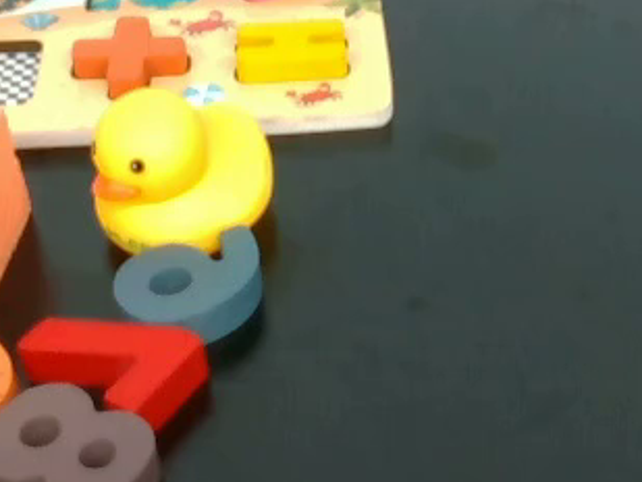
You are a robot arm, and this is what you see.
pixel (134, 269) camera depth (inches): 11.5
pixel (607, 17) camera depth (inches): 15.0
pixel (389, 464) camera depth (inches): 10.2
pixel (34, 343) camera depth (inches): 10.8
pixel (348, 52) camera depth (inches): 14.3
